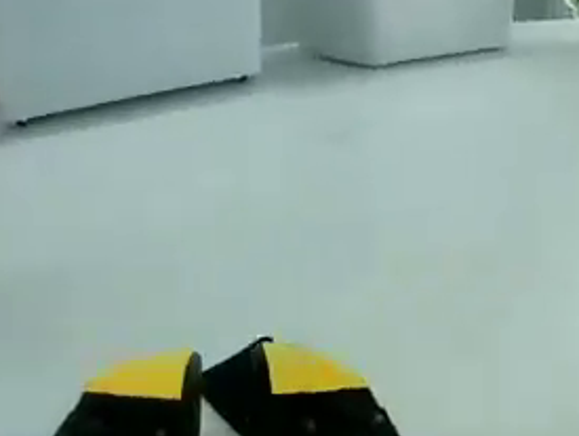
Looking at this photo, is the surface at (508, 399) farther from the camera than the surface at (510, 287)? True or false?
false
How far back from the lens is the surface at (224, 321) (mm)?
179 mm
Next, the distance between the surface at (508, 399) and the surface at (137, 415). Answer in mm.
116 mm
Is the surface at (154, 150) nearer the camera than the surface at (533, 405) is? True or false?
false
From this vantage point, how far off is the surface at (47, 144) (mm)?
401 mm
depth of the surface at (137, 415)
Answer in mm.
76 mm
